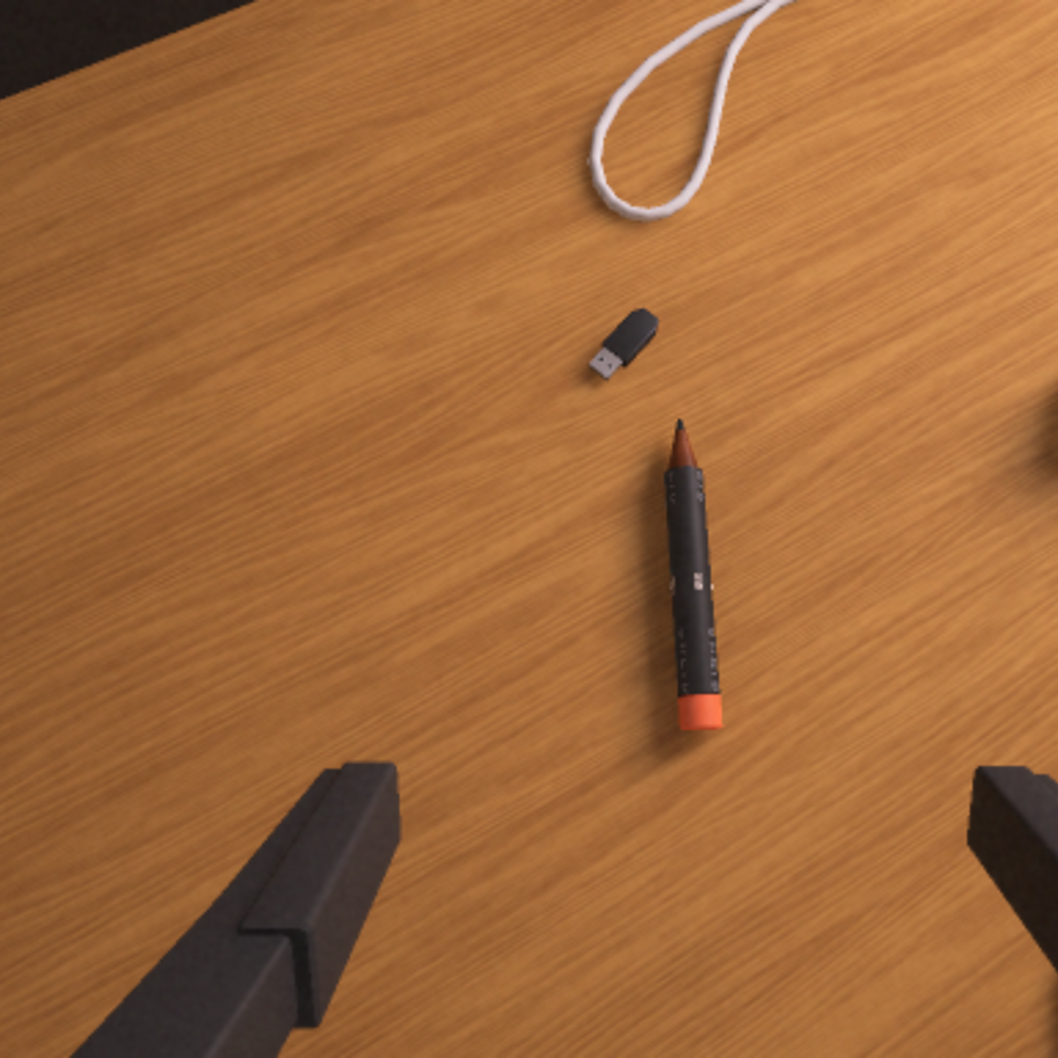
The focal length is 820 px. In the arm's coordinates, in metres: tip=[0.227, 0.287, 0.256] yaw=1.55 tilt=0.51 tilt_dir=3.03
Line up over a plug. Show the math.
Plug: at (624, 343)
Spot straight below the gripper: (610, 780)
Offset right in the image ≈ 0.007 m
Offset up in the image ≈ 0.205 m
Image right, in the arm's axes = (cos(yaw), sin(yaw)) = (cos(1.55), sin(1.55)) = (0.021, 1.000)
Image up, in the arm's axes = (-sin(yaw), cos(yaw)) = (-1.000, 0.021)
Move = offset right × image right + offset up × image up = 0.007 × (0.021, 1.000) + 0.205 × (-1.000, 0.021) = (-0.205, 0.011) m
Target = tip + move = (0.227, 0.287) + (-0.205, 0.011) = (0.022, 0.298) m
Distance to move = √((-0.205)² + 0.011²) = 0.205 m
Already lined up (within 0.02 m)? 0.205 ≥ 0.02, so no
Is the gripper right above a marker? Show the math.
Marker: at (692, 590)
Spot straight below the gripper: (610, 780)
Offset right in the image ≈ 0.035 m
Offset up in the image ≈ 0.080 m
Image right, in the arm's axes = (cos(yaw), sin(yaw)) = (cos(1.55), sin(1.55)) = (0.021, 1.000)
Image up, in the arm's axes = (-sin(yaw), cos(yaw)) = (-1.000, 0.021)
Move = offset right × image right + offset up × image up = 0.035 × (0.021, 1.000) + 0.080 × (-1.000, 0.021) = (-0.079, 0.037) m
Target = tip + move = (0.227, 0.287) + (-0.079, 0.037) = (0.148, 0.324) m
Distance to move = √((-0.079)² + 0.037²) = 0.087 m
Lined up (within 0.02 m)? 0.087 ≥ 0.02, so no
